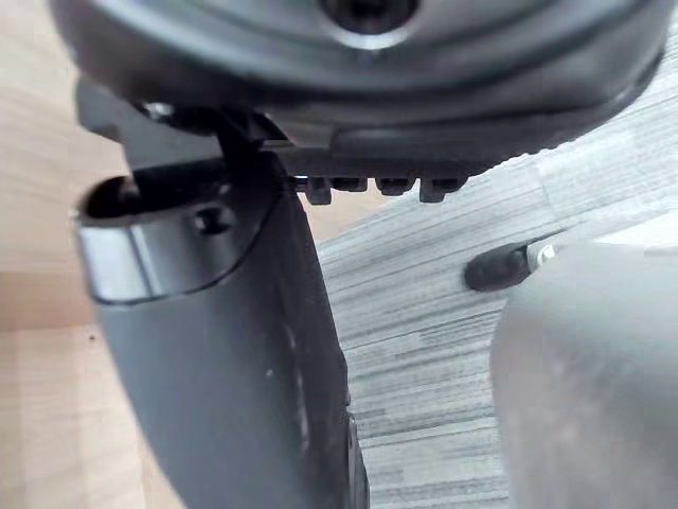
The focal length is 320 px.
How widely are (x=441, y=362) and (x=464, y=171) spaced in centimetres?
55.8

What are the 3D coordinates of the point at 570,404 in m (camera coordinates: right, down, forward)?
(0.088, 0.057, 0.126)

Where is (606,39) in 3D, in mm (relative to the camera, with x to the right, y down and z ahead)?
(30, -26, 36)

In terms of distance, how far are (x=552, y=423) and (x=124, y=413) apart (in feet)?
2.644

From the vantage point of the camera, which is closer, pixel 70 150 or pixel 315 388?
pixel 315 388

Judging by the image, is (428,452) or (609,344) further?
(428,452)

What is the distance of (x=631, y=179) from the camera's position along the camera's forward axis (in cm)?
49.4

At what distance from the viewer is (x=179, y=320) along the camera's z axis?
1.90 inches

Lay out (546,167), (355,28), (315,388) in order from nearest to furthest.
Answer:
(355,28)
(315,388)
(546,167)

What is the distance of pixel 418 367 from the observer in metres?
0.592

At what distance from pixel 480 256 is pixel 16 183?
58.8 cm

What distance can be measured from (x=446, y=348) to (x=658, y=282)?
474 mm

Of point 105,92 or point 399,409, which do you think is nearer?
point 105,92

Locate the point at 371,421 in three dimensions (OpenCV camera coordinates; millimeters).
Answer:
(48, 310, 615)

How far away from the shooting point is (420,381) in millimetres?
589

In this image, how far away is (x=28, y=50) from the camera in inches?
6.13

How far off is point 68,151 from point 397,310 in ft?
1.704

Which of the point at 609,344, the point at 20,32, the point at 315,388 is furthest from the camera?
the point at 20,32

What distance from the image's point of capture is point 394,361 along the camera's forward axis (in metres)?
0.608

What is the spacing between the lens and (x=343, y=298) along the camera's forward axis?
65.4 centimetres

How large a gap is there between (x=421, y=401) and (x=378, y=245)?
11.85 inches

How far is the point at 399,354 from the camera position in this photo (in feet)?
1.988

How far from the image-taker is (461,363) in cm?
56.6
